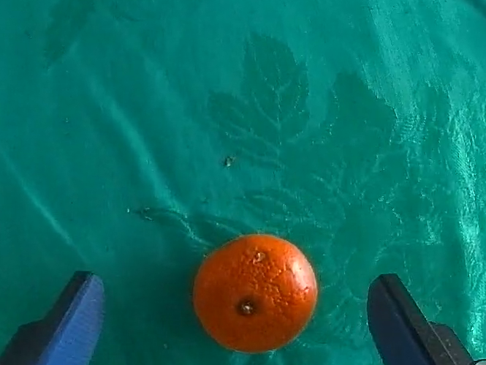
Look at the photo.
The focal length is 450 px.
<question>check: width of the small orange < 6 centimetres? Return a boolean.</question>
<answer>True</answer>
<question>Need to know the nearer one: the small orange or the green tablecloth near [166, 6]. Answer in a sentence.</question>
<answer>The small orange sits closer.</answer>
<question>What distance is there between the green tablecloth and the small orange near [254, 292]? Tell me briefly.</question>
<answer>Roughly 9.7 centimetres.</answer>
